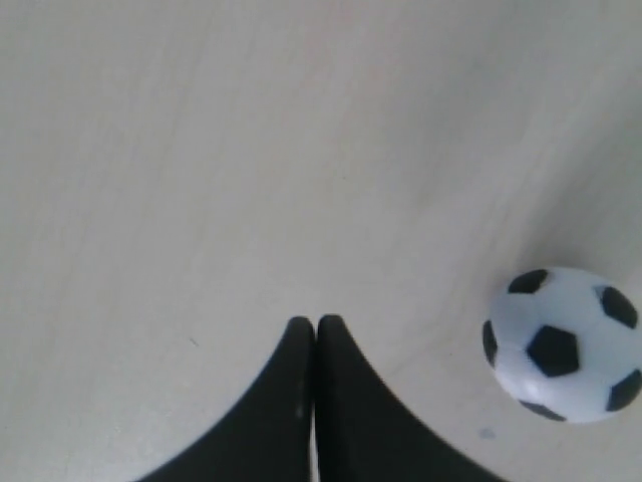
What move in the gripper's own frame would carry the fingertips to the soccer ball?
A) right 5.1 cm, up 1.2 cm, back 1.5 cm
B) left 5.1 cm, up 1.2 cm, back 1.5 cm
A)
